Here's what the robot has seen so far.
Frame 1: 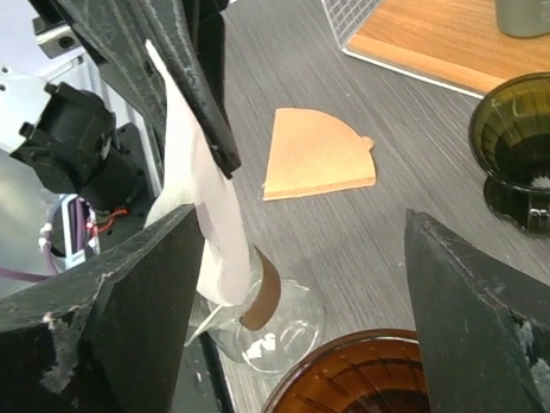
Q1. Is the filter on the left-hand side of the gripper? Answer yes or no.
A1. yes

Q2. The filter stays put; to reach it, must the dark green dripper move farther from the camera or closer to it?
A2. closer

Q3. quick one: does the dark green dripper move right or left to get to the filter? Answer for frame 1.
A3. left

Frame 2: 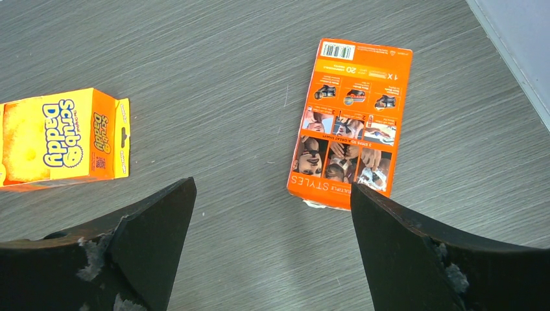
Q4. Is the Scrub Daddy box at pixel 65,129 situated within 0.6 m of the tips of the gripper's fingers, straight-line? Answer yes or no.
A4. yes

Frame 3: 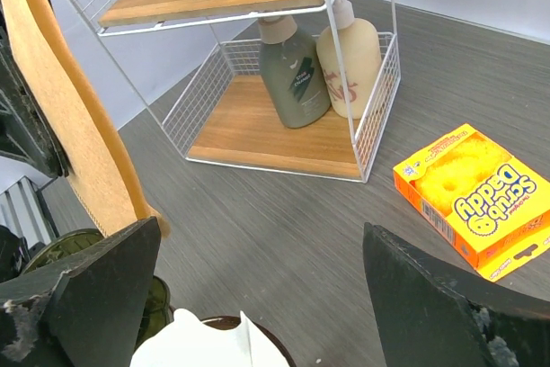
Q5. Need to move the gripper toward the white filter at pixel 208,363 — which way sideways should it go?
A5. left

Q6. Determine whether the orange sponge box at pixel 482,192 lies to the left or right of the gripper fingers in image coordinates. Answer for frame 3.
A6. right

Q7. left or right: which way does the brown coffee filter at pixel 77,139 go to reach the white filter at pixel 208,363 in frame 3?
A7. right

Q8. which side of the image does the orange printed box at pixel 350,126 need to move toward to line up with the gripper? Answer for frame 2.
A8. left

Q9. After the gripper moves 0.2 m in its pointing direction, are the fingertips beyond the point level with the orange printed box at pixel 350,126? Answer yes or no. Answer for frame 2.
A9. yes

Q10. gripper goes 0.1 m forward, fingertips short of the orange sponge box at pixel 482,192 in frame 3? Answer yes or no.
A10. yes

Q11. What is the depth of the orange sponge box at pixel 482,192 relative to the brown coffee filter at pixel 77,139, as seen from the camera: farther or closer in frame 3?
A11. farther

